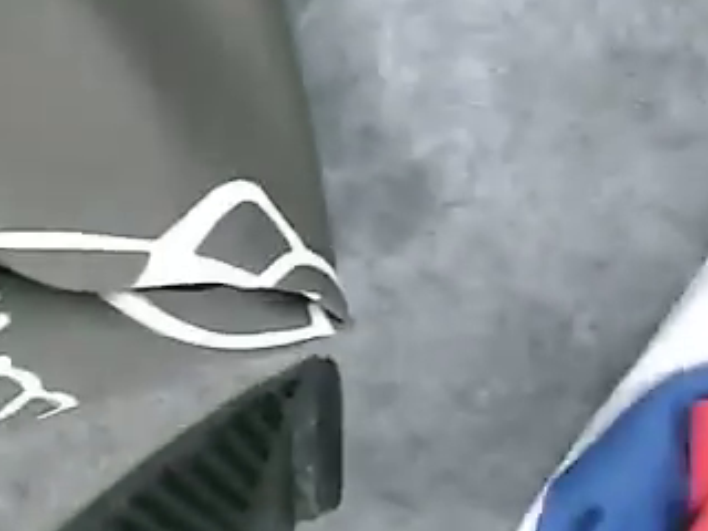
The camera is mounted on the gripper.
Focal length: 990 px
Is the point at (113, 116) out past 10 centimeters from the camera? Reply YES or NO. YES
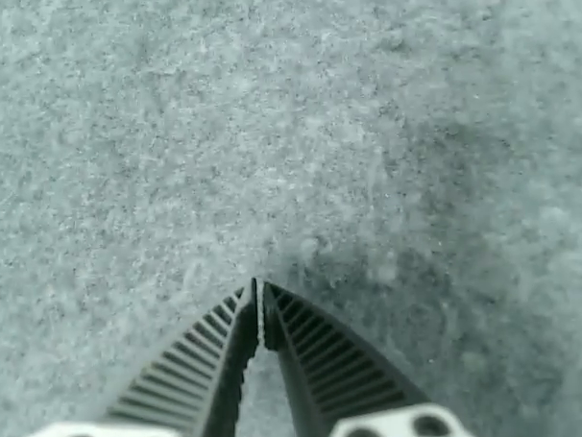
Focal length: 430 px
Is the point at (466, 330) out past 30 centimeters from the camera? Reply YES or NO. NO
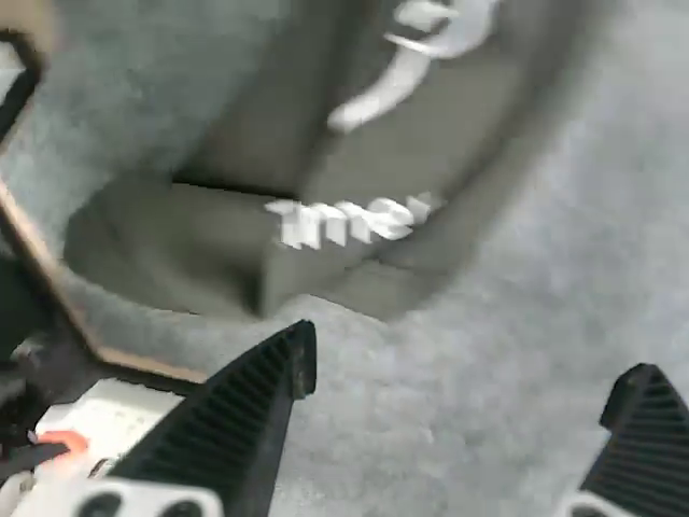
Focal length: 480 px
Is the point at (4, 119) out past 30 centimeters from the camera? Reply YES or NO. NO
